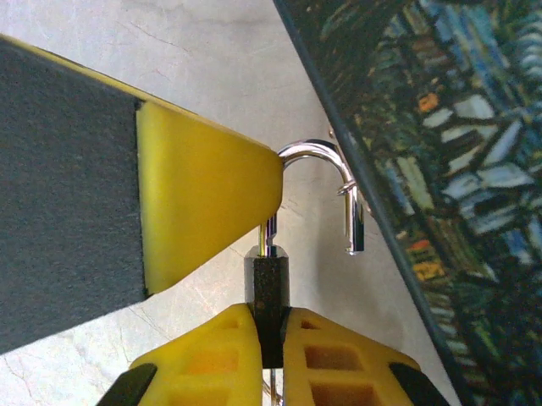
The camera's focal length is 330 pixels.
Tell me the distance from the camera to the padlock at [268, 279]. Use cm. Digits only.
8.5

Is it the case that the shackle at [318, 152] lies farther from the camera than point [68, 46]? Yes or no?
no

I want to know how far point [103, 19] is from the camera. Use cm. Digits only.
17.8

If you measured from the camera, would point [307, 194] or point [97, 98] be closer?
point [97, 98]

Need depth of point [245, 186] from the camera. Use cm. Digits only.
7.0

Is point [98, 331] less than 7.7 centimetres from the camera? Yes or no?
no

